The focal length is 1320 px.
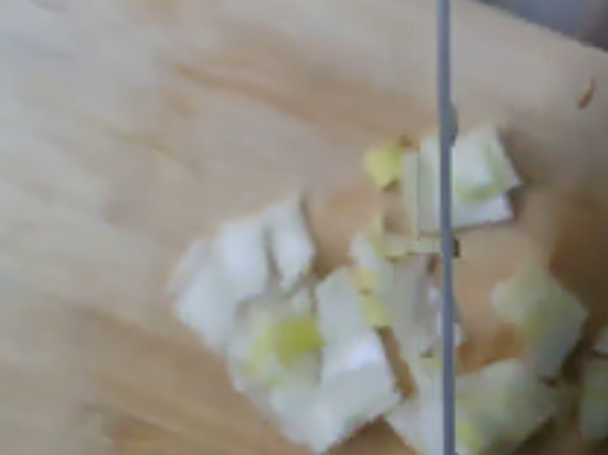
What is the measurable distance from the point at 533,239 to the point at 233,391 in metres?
0.077

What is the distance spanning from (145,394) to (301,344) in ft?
0.126

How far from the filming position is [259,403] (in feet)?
1.009

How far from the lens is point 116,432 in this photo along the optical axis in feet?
1.034

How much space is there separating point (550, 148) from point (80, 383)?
12.1 cm

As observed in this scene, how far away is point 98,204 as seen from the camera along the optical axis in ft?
1.030

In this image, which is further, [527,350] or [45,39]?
[45,39]

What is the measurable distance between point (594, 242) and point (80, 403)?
0.408ft

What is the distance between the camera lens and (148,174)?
12.26 inches

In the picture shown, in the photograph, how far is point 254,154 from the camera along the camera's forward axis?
0.306 metres

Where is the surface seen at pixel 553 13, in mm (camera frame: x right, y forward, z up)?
(59, 309, 51)

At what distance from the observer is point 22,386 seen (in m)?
0.319

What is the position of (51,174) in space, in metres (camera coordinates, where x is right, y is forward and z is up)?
(-0.057, 0.316, 0.012)

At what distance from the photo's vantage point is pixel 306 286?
30.5 centimetres

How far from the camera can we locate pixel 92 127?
314 mm

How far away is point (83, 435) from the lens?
317 mm

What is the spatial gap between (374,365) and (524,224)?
0.047 m

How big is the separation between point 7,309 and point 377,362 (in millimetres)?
87

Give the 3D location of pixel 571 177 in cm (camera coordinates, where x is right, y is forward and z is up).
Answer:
(6.0, 29.3, 1.1)
